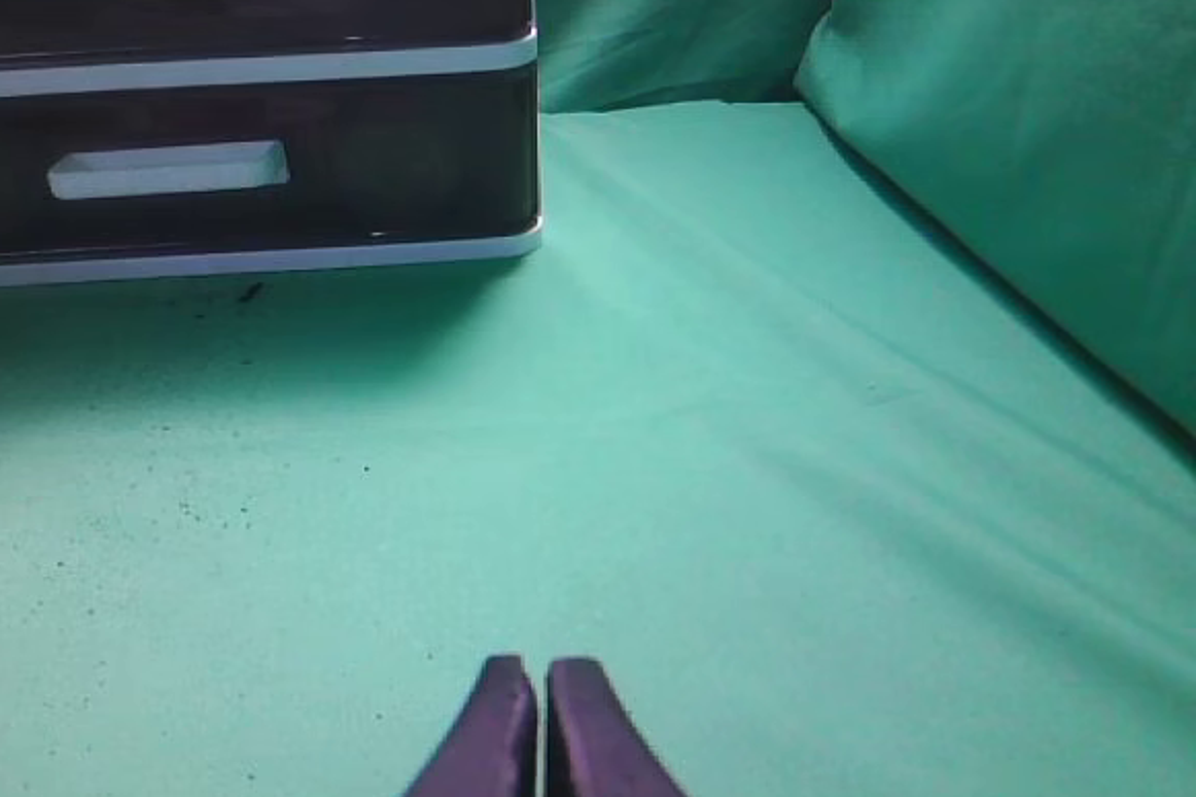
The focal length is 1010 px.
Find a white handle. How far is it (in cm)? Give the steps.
Location: (252, 163)
Edges: (48, 178), (286, 163)
Size in the image = √((286 - 48)² + (178 - 163)²) = 238 px
True size ≈ 9.9 cm
Distance = focal length · true size / size in the image = 1010 · 9.9 / 238 = 42.0 cm
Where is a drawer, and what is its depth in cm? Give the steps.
Location: (369, 163)
Edges: (202, 90), (212, 252)
Size in the image = √((212 - 202)² + (252 - 90)²) = 162 px
True size ≈ 7.6 cm
Distance = focal length · true size / size in the image = 1010 · 7.6 / 162 = 47.4 cm
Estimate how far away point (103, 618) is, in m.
0.317
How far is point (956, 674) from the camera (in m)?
0.281
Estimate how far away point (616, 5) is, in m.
0.618
